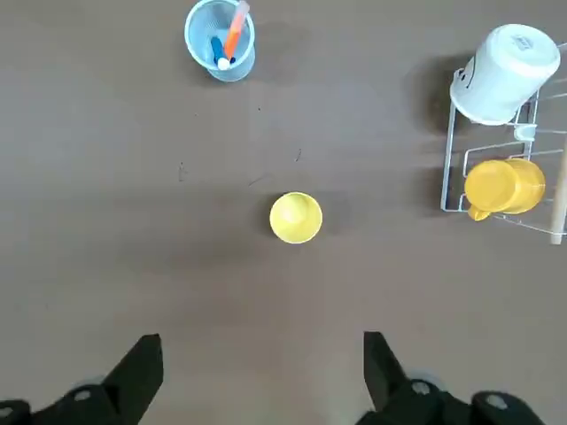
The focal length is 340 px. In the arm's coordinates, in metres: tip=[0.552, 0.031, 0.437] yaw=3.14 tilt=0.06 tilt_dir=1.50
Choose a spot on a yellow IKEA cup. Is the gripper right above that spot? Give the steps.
Yellow IKEA cup: at (508, 186)
Where the gripper would land: (280, 206)
Gap right in the picture ≈ 0.280 m
Gap up in the picture ≈ 0.038 m
Picture right, in the arm's axes = (cos(yaw), sin(yaw)) = (cos(3.14), sin(3.14)) = (-1.000, 0.002)
Picture up, in the arm's axes = (-sin(yaw), cos(yaw)) = (-0.002, -1.000)
Move = gap right × picture right + gap up × picture up = 0.280 × (-1.000, 0.002) + 0.038 × (-0.002, -1.000) = (-0.280, -0.037) m
Goal = tip + move = (0.552, 0.031) + (-0.280, -0.037) = (0.272, -0.006) m
Length of the move = √((-0.280)² + (-0.037)²) = 0.282 m
Lined up (within 0.02 m)? 0.282 ≥ 0.02, so no
